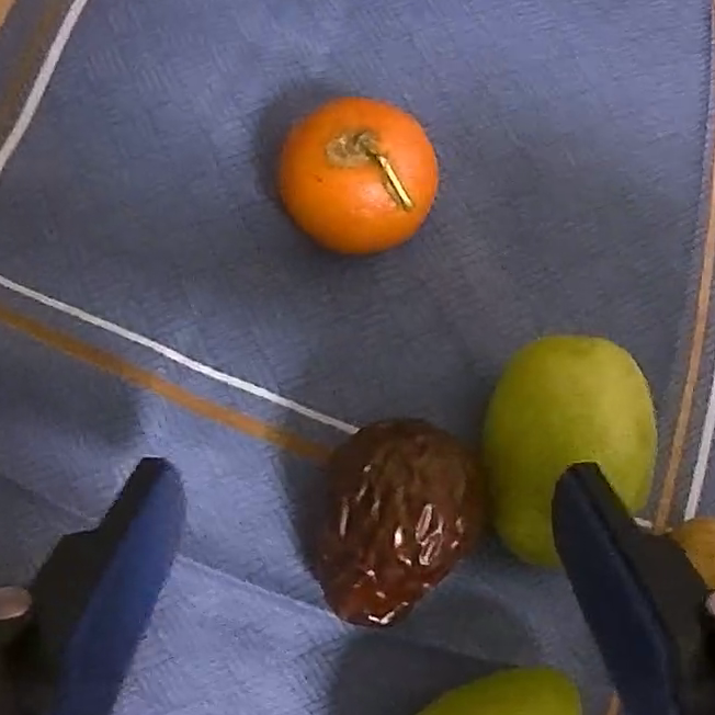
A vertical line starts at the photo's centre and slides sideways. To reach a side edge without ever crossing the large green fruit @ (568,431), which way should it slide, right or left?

left

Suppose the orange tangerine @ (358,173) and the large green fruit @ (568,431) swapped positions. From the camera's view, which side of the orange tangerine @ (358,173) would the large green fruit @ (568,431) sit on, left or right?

left

